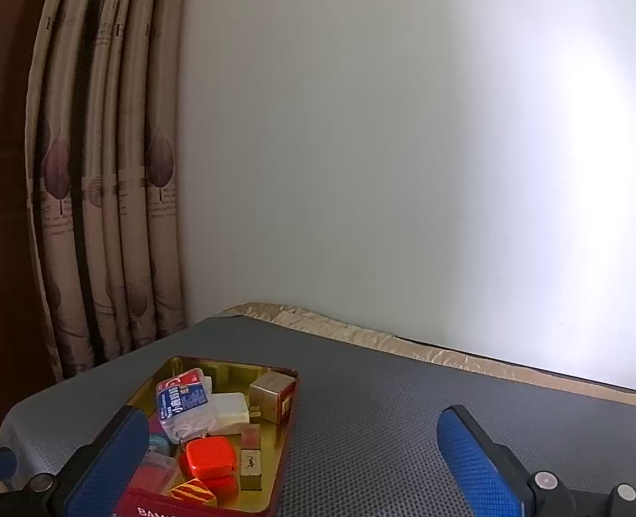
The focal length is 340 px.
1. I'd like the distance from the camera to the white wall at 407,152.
~602 millimeters
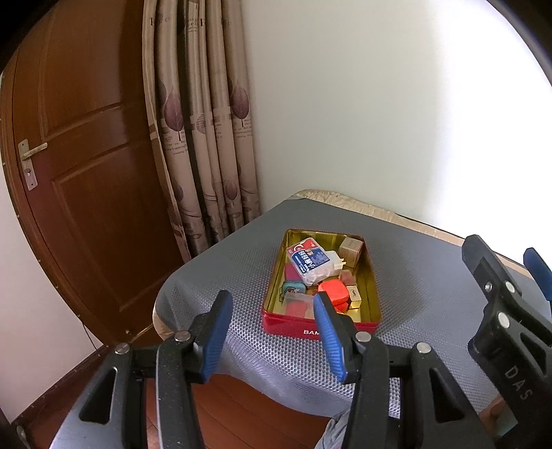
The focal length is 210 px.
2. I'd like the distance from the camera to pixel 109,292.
~739 millimeters
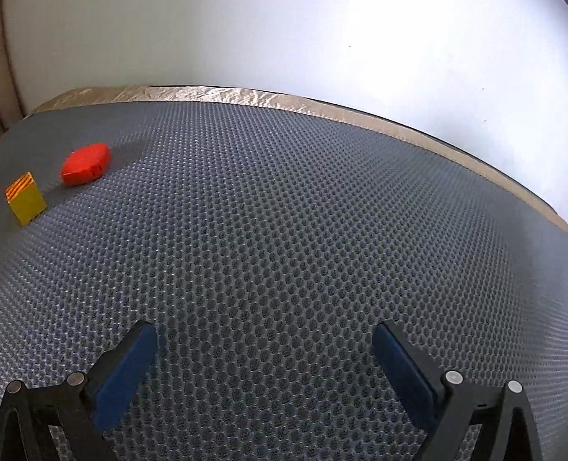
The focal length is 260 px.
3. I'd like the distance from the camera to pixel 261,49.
~300 millimeters
